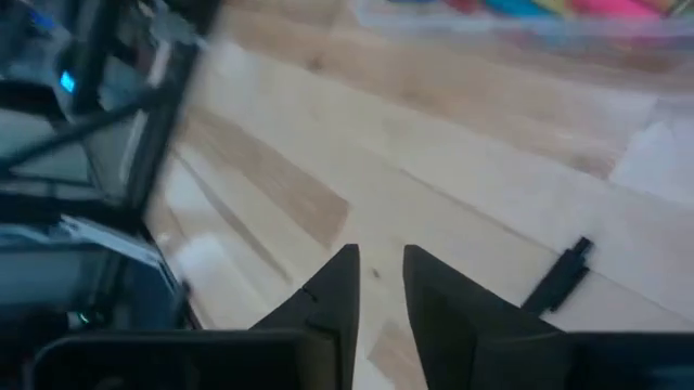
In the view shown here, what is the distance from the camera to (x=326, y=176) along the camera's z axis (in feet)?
1.028

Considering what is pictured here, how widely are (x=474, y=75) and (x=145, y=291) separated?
0.558 metres

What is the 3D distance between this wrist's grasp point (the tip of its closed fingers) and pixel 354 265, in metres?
0.022

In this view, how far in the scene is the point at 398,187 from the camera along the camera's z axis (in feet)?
0.858

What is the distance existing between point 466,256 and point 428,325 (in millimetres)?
148

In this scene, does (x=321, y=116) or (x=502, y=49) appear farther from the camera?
(x=321, y=116)

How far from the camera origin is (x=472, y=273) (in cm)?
21.7

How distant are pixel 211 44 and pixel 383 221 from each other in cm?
40.8

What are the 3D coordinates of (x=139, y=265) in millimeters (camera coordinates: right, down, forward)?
(-344, 111, 576)

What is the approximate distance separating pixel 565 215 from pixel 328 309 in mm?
172

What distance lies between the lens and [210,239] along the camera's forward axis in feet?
1.421

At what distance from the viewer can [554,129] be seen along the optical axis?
19.7cm

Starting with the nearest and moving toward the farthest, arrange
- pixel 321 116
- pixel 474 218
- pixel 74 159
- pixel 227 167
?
pixel 474 218, pixel 321 116, pixel 227 167, pixel 74 159

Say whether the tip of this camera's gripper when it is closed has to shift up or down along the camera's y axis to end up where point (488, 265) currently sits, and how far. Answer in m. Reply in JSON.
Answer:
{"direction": "down", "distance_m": 0.022}

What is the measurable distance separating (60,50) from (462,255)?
1.199 m

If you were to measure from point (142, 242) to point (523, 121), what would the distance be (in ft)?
1.905

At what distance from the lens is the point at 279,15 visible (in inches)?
15.79

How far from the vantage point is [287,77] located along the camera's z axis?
37.3 cm

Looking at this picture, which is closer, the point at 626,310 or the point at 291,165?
the point at 626,310

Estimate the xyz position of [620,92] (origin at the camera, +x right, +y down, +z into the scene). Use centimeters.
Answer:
(14.0, -5.4, 17.9)

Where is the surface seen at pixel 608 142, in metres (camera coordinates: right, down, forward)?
(0.134, -0.029, 0.180)

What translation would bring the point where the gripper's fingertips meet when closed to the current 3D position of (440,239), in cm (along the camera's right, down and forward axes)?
(5.0, 0.9, 12.4)

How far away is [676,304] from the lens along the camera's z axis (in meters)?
0.156

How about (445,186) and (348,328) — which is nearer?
(348,328)

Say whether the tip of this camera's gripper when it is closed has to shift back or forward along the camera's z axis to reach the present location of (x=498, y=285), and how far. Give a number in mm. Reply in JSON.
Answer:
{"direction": "forward", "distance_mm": 97}

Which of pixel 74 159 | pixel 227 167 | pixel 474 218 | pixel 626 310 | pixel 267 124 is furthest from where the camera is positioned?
pixel 74 159

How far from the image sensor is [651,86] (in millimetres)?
171
